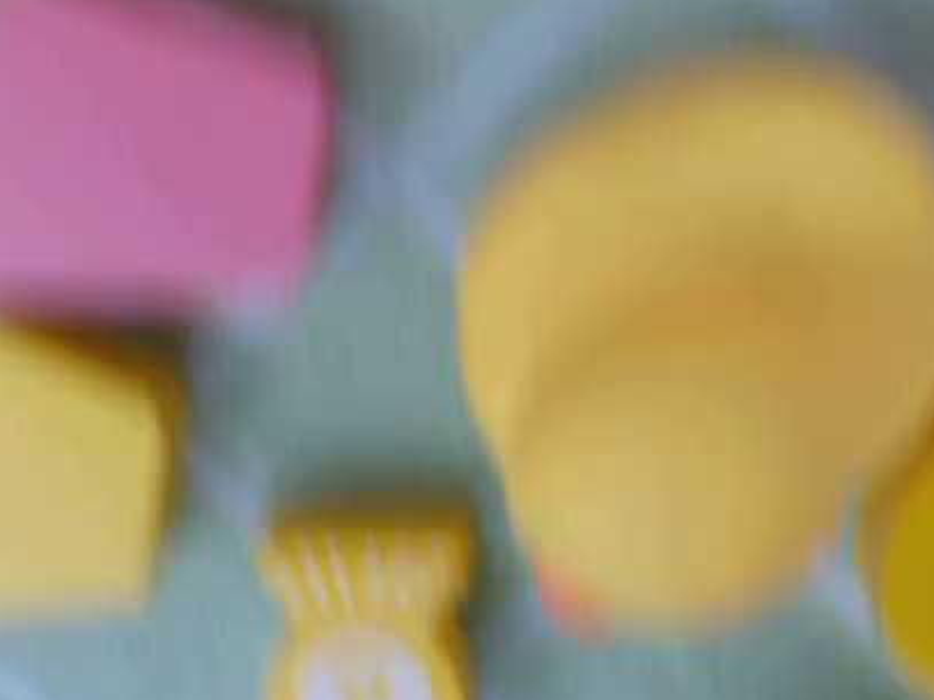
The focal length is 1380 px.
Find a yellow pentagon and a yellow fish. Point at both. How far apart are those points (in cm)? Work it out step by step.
Yellow pentagon: at (30, 457), depth ≈ 14.7 cm
Yellow fish: at (368, 687), depth ≈ 15.3 cm
Gap in the image plane ≈ 4.4 cm
Depth gap = 15.3 - 14.7 = 0.6 cm
Distance = sqrt(gap in the image plane^2 + depth gap^2) = sqrt(4.4^2 + 0.6^2) = 4.4 cm
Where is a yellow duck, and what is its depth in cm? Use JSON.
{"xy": [717, 343], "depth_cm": 11.6}
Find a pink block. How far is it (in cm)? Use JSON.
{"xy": [145, 134], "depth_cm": 13.2}
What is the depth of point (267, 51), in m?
0.128
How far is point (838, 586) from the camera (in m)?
0.158
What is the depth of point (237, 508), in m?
0.160
